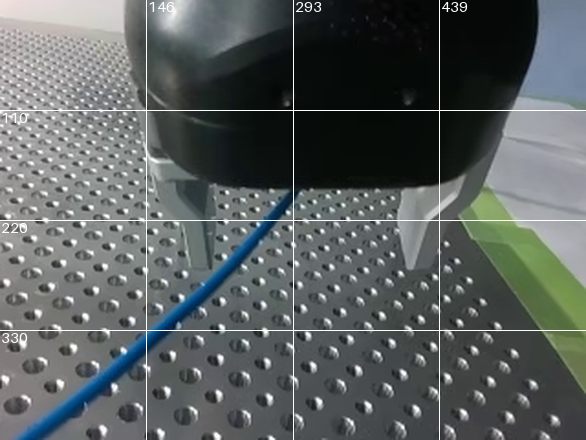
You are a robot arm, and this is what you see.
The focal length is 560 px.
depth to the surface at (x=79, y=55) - 60.9 centimeters
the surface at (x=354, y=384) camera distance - 23.2 centimeters
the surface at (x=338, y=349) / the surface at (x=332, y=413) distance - 3.8 centimeters
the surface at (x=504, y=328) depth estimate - 28.6 centimeters
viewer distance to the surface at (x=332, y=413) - 21.6 centimeters
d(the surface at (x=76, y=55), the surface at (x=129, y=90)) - 12.4 centimeters
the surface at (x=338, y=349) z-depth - 25.0 centimeters
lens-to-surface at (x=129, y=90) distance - 53.1 centimeters
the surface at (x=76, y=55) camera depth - 60.7 centimeters
